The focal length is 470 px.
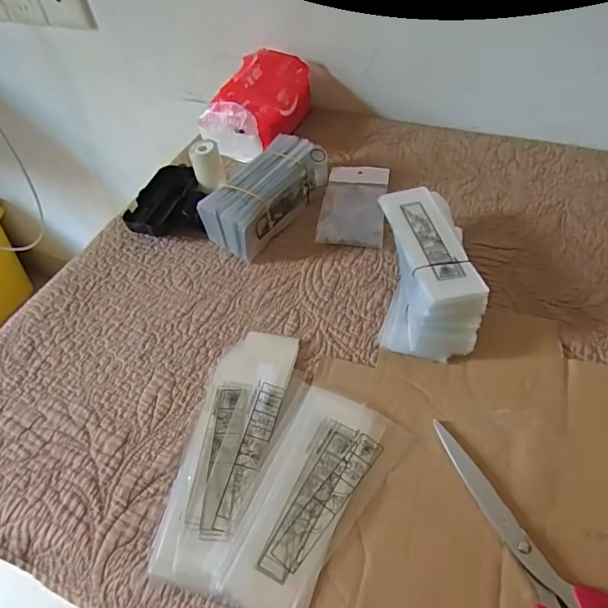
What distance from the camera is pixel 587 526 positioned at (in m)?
0.310

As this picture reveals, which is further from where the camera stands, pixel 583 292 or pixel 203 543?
pixel 583 292

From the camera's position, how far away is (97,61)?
800 mm

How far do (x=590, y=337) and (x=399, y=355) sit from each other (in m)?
0.163

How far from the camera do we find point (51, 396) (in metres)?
0.405

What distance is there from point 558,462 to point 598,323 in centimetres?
14.3

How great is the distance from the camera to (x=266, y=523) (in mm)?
319

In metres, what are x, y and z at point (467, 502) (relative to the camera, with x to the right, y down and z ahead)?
(0.112, 0.136, 0.321)

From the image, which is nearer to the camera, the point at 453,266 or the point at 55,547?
the point at 55,547

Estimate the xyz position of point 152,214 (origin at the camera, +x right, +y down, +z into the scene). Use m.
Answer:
(-0.175, -0.103, 0.542)

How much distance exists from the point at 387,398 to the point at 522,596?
15.2 centimetres

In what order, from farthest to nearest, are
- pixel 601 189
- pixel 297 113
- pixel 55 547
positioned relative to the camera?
pixel 297 113 > pixel 601 189 > pixel 55 547

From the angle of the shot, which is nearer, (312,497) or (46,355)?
(312,497)

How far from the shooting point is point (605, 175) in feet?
1.747

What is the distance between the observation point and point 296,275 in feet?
1.561

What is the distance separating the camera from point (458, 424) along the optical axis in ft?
1.174

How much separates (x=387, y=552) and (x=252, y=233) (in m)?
0.306

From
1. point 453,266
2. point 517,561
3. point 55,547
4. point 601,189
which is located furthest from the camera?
point 601,189

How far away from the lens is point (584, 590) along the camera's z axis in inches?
11.07

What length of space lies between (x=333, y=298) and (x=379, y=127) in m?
0.306

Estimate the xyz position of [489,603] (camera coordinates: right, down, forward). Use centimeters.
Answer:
(11.3, 18.2, 28.6)

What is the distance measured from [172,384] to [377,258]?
235 millimetres

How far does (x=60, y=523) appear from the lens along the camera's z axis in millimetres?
335
